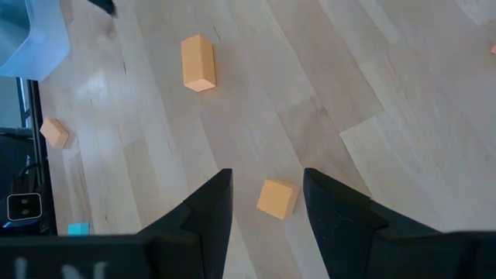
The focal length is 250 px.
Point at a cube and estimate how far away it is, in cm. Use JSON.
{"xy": [277, 197], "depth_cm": 24.0}
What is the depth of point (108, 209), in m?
0.374
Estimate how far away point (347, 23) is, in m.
0.263
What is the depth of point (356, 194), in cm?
7.8
